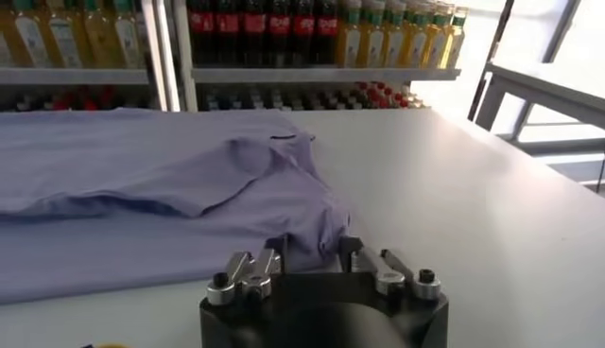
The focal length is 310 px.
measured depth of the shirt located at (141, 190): 244 mm
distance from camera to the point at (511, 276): 219 mm
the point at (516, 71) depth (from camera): 822 mm
